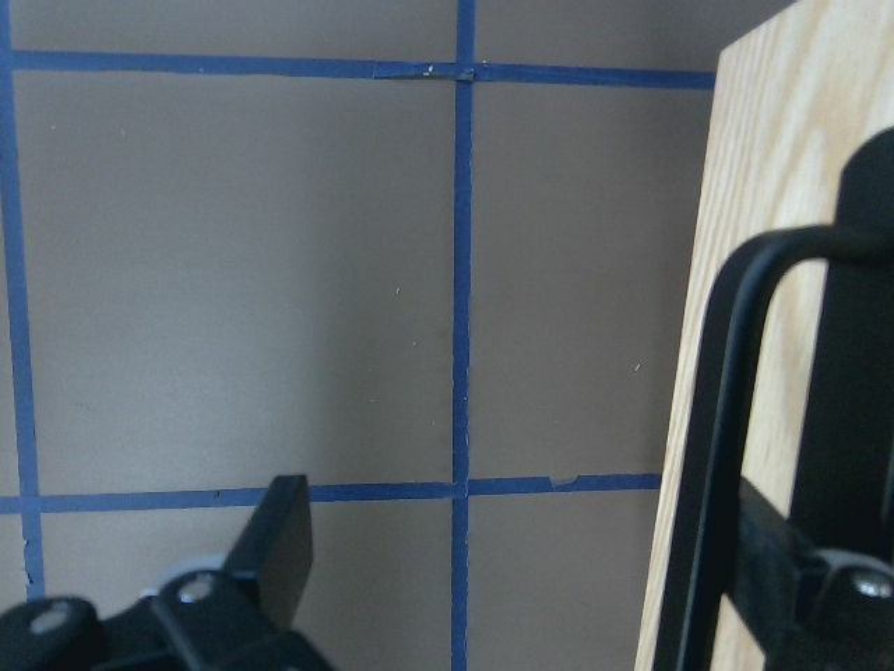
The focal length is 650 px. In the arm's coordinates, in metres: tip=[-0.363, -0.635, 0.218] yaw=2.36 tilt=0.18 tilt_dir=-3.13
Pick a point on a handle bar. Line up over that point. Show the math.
Handle bar: at (714, 420)
Spot straight below the gripper: (439, 372)
Error right in the picture ≈ 0.033 m
Error up in the picture ≈ 0.025 m, after correcting for the viewing angle (in raw pixels, the point is below the landing spot)
Picture right, in the arm's axes = (cos(yaw), sin(yaw)) = (cos(2.36), sin(2.36)) = (-0.710, 0.704)
Picture up, in the arm's axes = (-sin(yaw), cos(yaw)) = (-0.704, -0.710)
Move = error right × picture right + error up × picture up = 0.033 × (-0.710, 0.704) + 0.025 × (-0.704, -0.710) = (-0.041, 0.005) m
Goal = tip + move = (-0.363, -0.635) + (-0.041, 0.005) = (-0.404, -0.630) m
Length of the move = √((-0.041)² + 0.005²) = 0.041 m
Lined up to begin with (within 0.02 m)? 0.041 ≥ 0.02, so no
